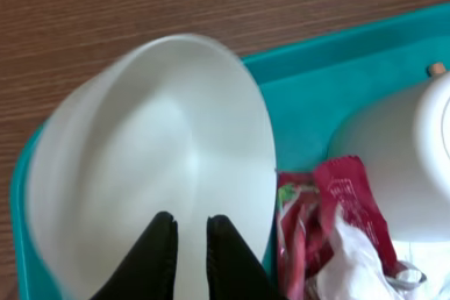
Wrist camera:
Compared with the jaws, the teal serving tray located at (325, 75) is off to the right.
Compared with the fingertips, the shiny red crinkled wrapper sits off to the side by 59 mm right.
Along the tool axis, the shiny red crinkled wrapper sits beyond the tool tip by 60 mm.
